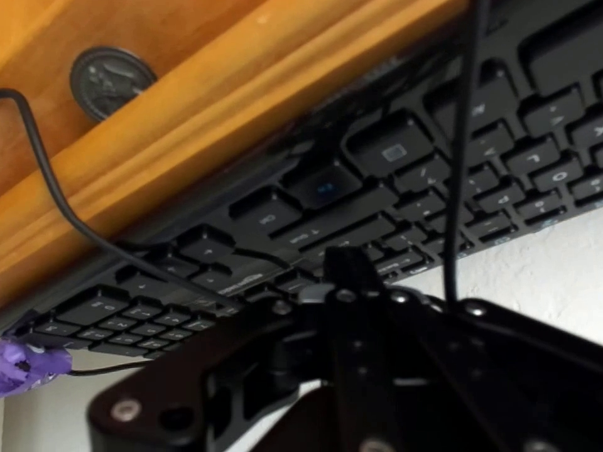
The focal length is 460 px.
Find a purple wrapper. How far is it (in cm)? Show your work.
Pixel: (22, 366)
Edge pixels: (16, 343), (34, 388)
Span in the image = √((34 - 16)² + (388 - 343)²) = 48 px
Actual span ≈ 2.7 cm
Depth = focal length · actual span / span in the image = 460 · 2.7 / 48 = 25.9 cm
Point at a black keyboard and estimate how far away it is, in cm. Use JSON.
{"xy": [338, 186], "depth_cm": 14.6}
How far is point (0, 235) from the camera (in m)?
0.185
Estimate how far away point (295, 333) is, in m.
0.119
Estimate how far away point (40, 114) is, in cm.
18.2
